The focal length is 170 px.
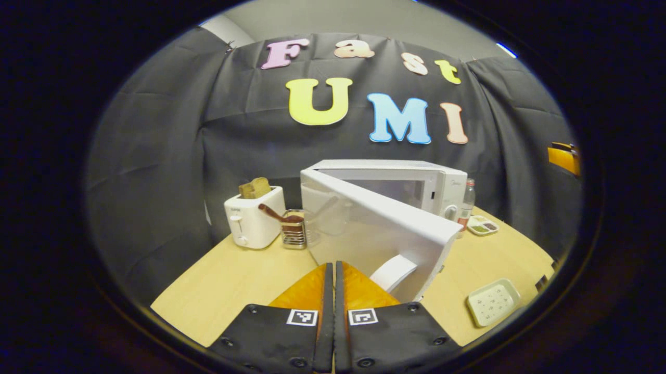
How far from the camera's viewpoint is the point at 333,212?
24.6cm

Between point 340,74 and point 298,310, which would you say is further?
point 340,74

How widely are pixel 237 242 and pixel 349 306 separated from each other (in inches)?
20.03

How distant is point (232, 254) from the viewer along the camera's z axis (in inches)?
16.49

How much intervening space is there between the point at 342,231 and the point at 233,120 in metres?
0.866

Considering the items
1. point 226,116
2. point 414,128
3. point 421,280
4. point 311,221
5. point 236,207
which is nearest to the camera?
point 421,280

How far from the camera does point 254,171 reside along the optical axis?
77.9 cm

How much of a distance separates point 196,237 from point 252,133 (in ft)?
2.258

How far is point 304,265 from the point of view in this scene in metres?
0.407

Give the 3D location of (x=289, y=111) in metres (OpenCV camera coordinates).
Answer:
(-0.228, -0.462, 0.745)

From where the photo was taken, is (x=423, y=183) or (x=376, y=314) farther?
(x=423, y=183)

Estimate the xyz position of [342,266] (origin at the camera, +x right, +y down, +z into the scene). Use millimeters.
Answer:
(8, 78, 137)

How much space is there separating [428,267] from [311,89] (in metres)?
0.953

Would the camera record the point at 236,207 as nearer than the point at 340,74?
Yes

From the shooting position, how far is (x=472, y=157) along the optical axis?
788 millimetres

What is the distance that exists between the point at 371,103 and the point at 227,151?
82.1 centimetres

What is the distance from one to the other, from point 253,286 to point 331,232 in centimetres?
26.3

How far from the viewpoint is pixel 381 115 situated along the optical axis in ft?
2.582

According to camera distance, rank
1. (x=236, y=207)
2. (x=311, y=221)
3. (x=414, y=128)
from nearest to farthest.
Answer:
(x=311, y=221)
(x=236, y=207)
(x=414, y=128)

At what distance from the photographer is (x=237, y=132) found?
28.08 inches

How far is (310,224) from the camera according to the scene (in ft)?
1.222

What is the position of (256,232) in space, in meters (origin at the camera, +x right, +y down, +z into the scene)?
(-0.233, 0.143, 0.447)

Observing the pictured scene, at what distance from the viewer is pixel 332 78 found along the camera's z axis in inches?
28.43
